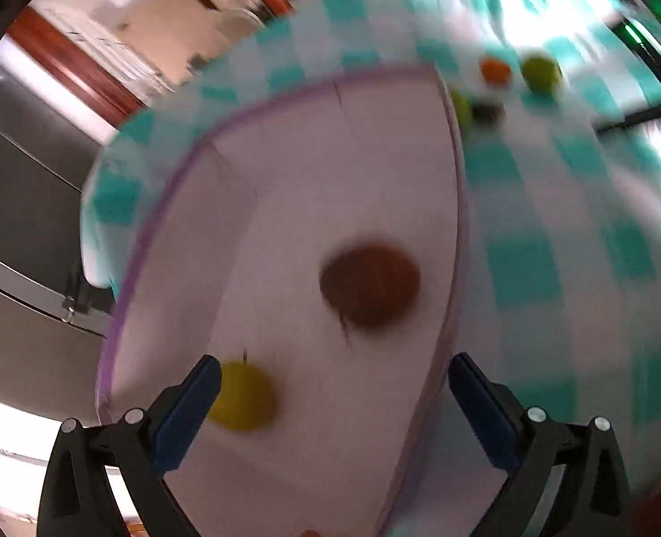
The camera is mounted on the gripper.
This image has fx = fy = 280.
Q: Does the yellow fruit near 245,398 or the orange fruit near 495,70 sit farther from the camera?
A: orange fruit
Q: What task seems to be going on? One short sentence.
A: The gripper seems to be moving fruit into or out of a container.
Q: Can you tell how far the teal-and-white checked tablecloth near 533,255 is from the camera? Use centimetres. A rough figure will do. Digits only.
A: 17
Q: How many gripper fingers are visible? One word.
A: Two
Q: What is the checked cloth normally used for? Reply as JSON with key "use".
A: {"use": "covering a table"}
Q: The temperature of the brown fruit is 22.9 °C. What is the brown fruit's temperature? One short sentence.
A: The brown fruit's temperature is 22.9 °C.
